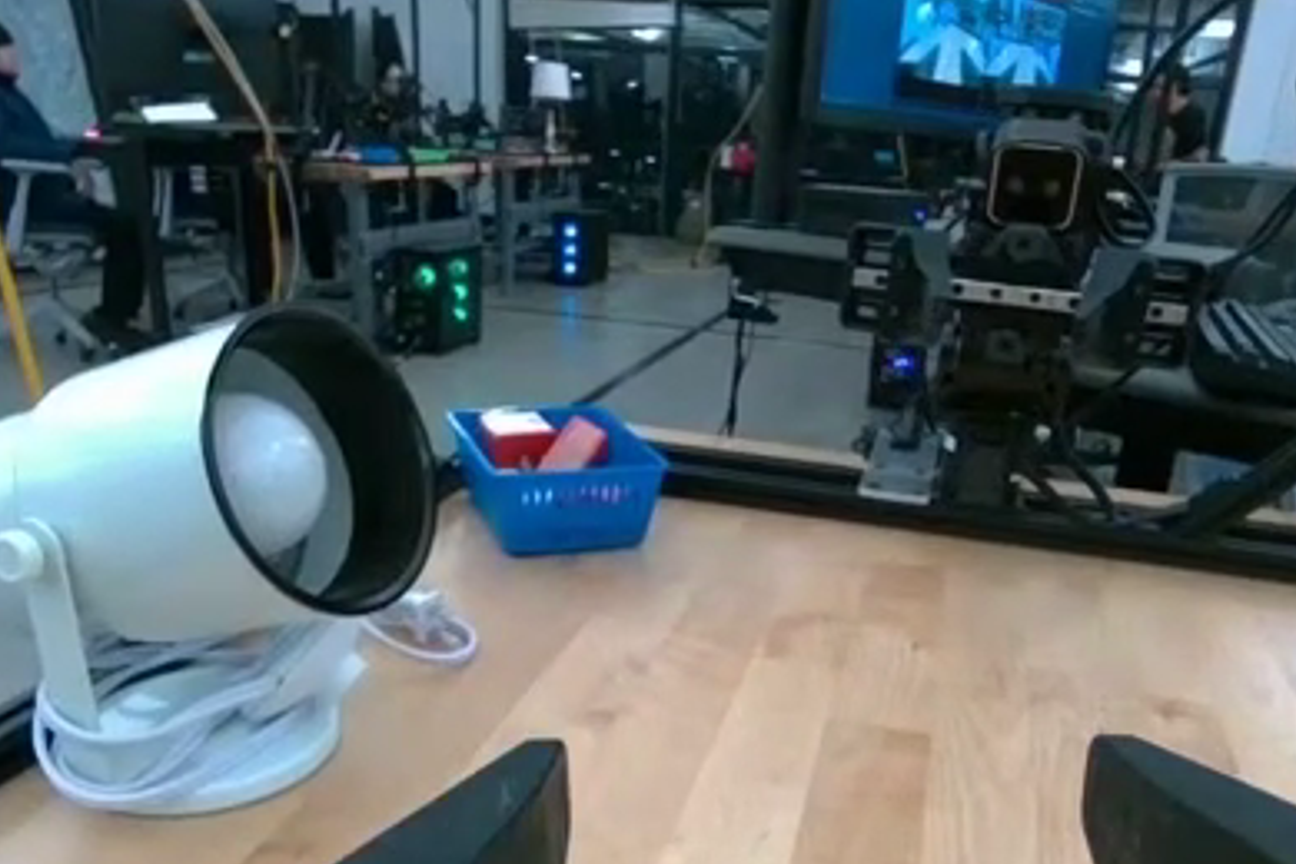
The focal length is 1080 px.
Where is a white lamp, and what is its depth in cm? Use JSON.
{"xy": [187, 510], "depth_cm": 32.9}
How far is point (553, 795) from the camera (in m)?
0.10
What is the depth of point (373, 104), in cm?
441.3
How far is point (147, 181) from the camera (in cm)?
392.3
